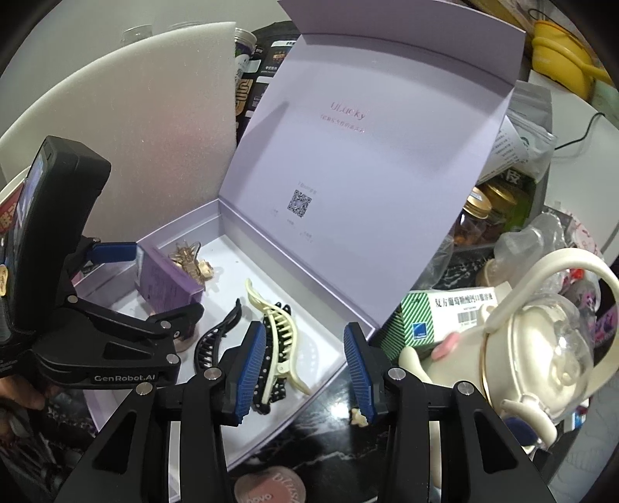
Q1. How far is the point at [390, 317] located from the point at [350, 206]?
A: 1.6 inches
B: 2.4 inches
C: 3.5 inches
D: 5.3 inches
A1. C

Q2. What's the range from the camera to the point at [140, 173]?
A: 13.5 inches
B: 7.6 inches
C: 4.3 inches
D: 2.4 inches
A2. B

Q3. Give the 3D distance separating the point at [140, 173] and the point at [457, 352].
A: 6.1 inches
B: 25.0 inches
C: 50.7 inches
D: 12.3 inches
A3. D

